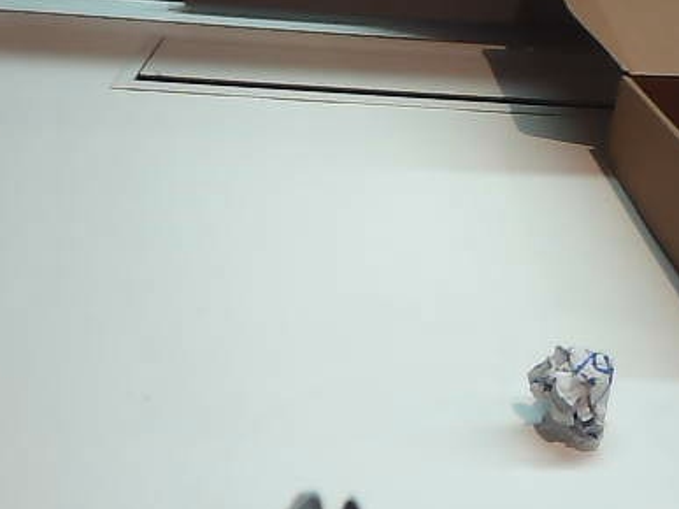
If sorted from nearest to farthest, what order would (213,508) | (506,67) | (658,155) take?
(213,508) → (658,155) → (506,67)

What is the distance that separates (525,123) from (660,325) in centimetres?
23.4

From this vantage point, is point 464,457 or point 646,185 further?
point 646,185

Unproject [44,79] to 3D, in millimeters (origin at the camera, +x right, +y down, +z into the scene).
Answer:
(-215, -129, 602)

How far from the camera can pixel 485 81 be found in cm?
63.7

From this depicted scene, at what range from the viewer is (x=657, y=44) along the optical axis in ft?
1.74

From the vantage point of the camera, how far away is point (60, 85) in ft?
1.96

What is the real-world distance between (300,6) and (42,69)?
0.22m

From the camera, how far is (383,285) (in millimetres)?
395

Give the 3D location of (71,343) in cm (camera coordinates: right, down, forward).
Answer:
(-11.4, 3.7, 35.5)

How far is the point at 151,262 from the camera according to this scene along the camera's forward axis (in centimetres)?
40.7

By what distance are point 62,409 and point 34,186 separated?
18.8 cm

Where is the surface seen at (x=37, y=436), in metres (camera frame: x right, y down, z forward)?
(-0.110, 0.067, 0.310)

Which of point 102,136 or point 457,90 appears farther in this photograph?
point 457,90

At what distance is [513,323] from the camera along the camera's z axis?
1.217 ft

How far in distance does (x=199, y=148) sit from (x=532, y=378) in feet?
0.94

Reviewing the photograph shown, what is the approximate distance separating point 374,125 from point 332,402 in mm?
275

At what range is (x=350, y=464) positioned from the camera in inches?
11.79

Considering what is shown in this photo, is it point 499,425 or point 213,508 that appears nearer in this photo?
point 213,508

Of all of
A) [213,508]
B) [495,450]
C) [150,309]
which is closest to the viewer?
[213,508]

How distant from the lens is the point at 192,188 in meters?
0.47

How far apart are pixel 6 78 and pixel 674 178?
0.47 metres

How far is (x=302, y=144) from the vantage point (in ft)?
1.73
